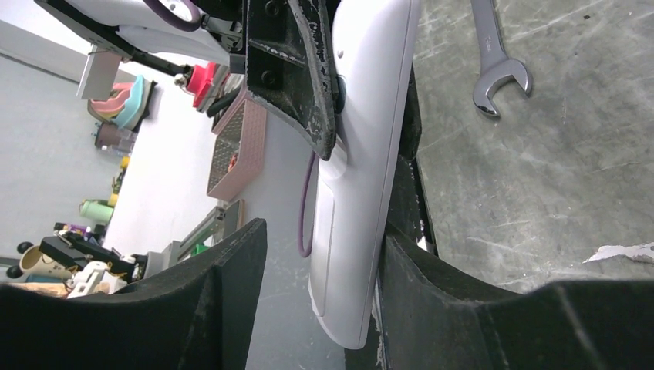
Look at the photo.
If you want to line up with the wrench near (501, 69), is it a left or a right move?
right
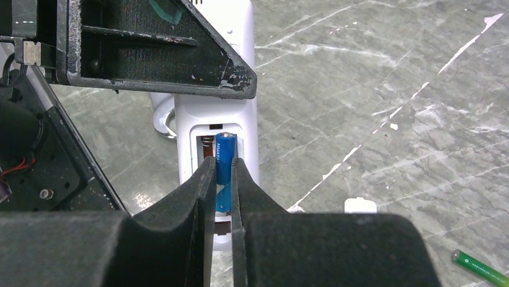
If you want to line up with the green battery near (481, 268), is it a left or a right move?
right
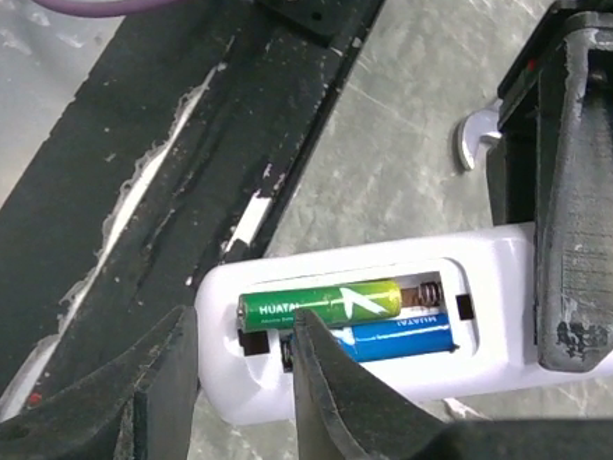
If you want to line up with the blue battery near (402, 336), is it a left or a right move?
right
